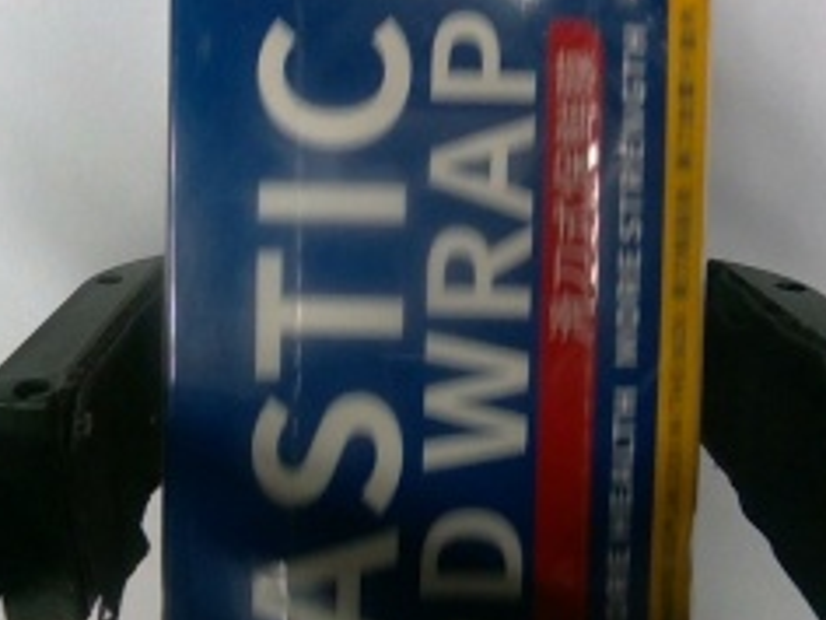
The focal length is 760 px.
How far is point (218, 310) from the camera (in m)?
0.065
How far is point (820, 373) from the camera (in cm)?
7.3
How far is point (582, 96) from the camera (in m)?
0.069
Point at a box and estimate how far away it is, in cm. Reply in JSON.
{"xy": [439, 36], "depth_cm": 6.9}
